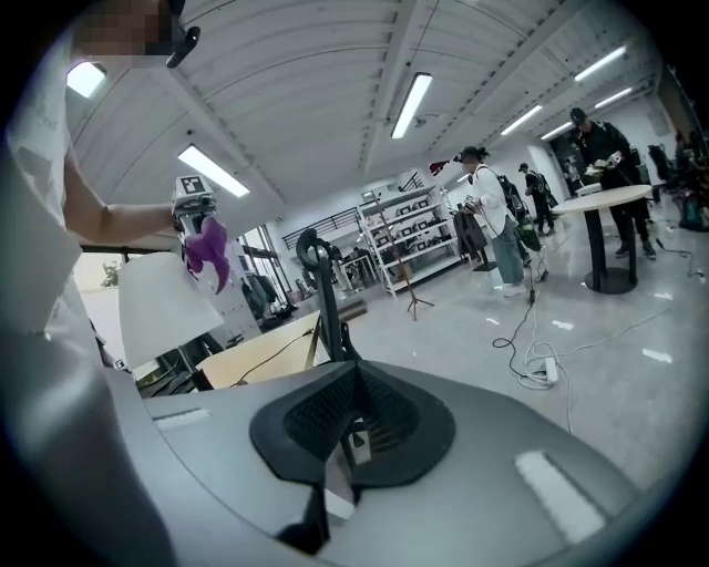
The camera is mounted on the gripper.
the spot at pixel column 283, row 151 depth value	1976 mm
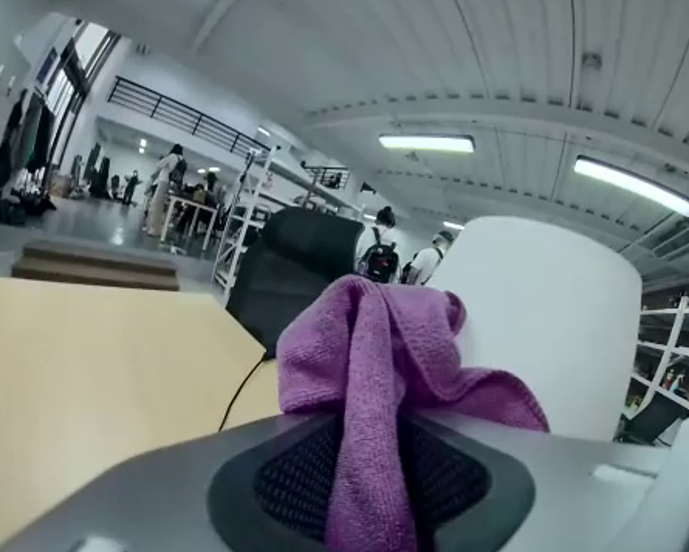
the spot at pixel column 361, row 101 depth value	2560 mm
